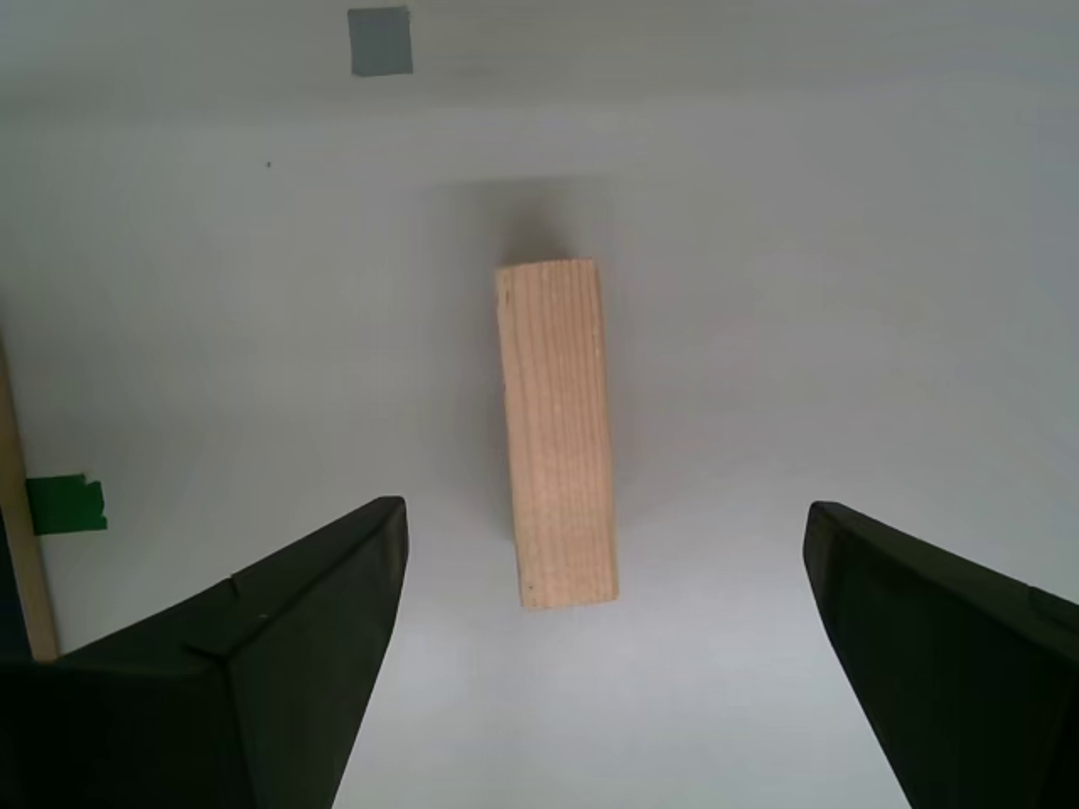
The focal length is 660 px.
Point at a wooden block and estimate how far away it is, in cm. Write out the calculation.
Pixel: (548, 302)
Edge pixels: (546, 263), (572, 604)
Apparent size = √((572 − 546)² + (604 − 263)²) = 342 px
Real size ≈ 12.1 cm
Depth = focal length × real size ÷ apparent size = 660 × 12.1 ÷ 342 = 23.4 cm
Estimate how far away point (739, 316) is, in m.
0.29
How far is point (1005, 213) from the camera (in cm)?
28.8
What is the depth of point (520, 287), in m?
0.22
